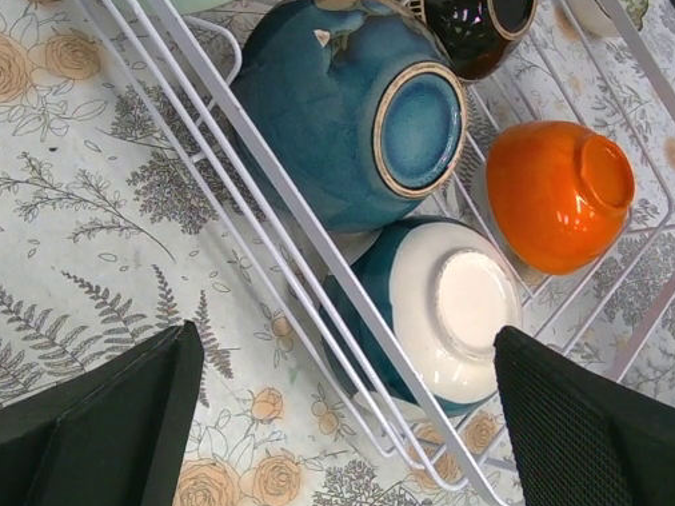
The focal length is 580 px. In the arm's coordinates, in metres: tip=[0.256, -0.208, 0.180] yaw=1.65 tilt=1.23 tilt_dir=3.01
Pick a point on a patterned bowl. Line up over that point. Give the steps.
Patterned bowl: pixel (347, 90)
Going straight down, the gripper lands at: (172, 381)
Error right in the image ≈ 0.029 m
Error up in the image ≈ 0.110 m
Image right, in the arm's axes = (cos(yaw), sin(yaw)) = (cos(1.65), sin(1.65)) = (-0.079, 0.997)
Image up, in the arm's axes = (-sin(yaw), cos(yaw)) = (-0.997, -0.079)
Move = error right × image right + error up × image up = 0.029 × (-0.079, 0.997) + 0.110 × (-0.997, -0.079) = (-0.112, 0.020) m
Target = tip + move = (0.256, -0.208) + (-0.112, 0.020) = (0.144, -0.188) m
Length of the move = √((-0.112)² + 0.020²) = 0.114 m
Lined up before the move (within 0.02 m)? 0.114 ≥ 0.02, so no
